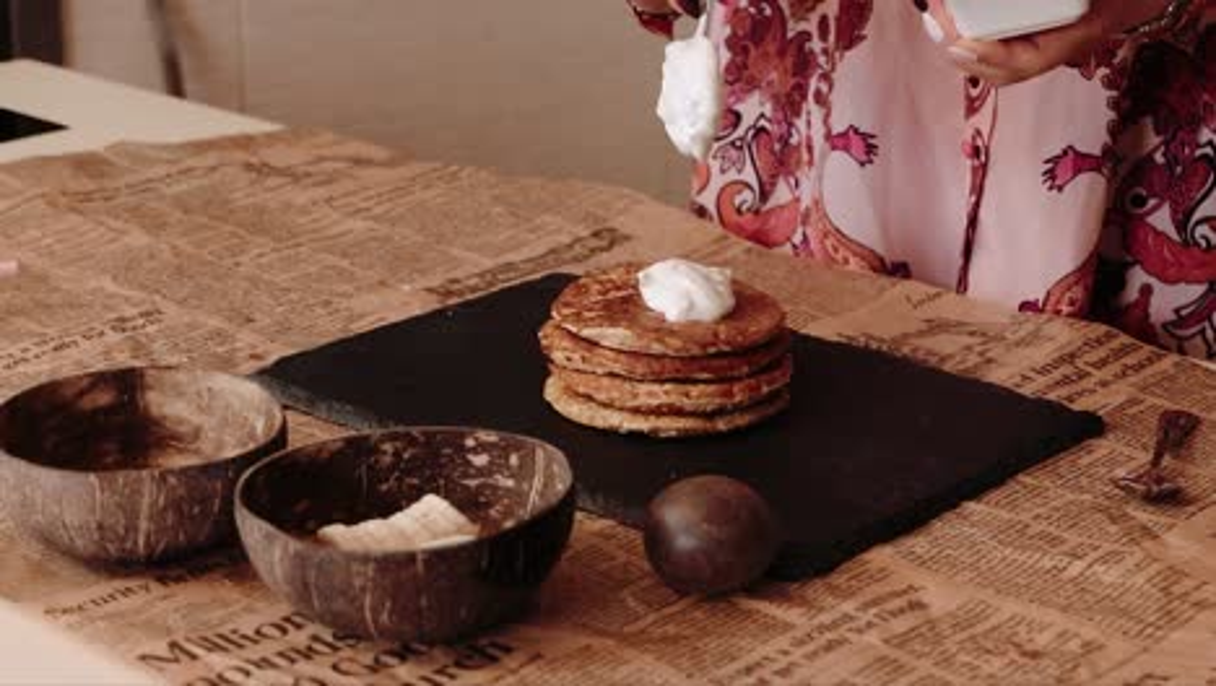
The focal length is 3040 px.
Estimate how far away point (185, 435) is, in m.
1.306
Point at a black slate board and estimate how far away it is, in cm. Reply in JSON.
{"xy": [804, 456], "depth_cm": 137.0}
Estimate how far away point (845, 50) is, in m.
1.699
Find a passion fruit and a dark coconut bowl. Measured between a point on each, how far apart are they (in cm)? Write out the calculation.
Passion fruit: at (710, 536), depth: about 120.9 cm
Dark coconut bowl: at (391, 487), depth: about 125.5 cm
Gap across the image: about 13.1 cm
Depth gap = 125.5 - 120.9 = 4.6 cm
Total distance = sqrt(gap across the image^2 + depth gap^2) = sqrt(13.1^2 + 4.6^2) = 13.9 cm
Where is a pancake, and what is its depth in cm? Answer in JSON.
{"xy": [656, 365], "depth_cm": 138.2}
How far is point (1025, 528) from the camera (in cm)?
130.6
